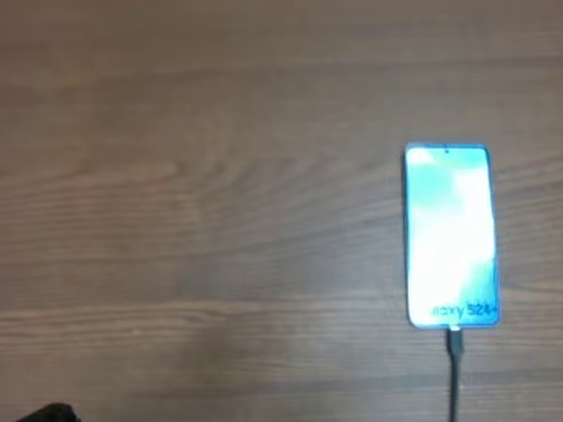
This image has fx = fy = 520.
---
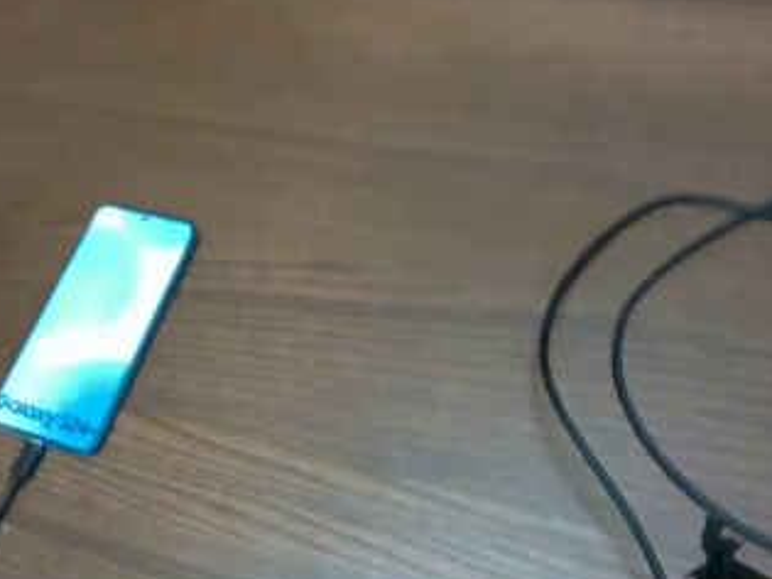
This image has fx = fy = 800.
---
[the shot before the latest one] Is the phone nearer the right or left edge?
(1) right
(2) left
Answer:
1
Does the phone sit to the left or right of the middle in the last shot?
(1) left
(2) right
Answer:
1
